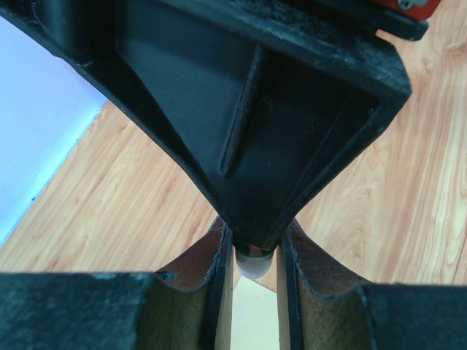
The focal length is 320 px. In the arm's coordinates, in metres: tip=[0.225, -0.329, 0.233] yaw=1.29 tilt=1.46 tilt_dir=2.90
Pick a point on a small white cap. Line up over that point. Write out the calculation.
Small white cap: pixel (253, 266)
Going straight down, the gripper lands at: (332, 302)
Error right in the image ~ 0.003 m
Error up in the image ~ -0.028 m, ignoring height (the point only appears above the landing spot because of the viewpoint)
Image right, in the arm's axes = (cos(yaw), sin(yaw)) = (cos(1.29), sin(1.29)) = (0.277, 0.961)
Image up, in the arm's axes = (-sin(yaw), cos(yaw)) = (-0.961, 0.277)
Move = error right * image right + error up * image up = 0.003 * (0.277, 0.961) + (-0.028) * (-0.961, 0.277) = (0.028, -0.005) m
New position = tip + move = (0.225, -0.329) + (0.028, -0.005) = (0.253, -0.334) m
Length of the move = sqrt(0.028**2 + (-0.005)**2) = 0.028 m
Already lined up (within 0.02 m)? 0.028 >= 0.02, so no
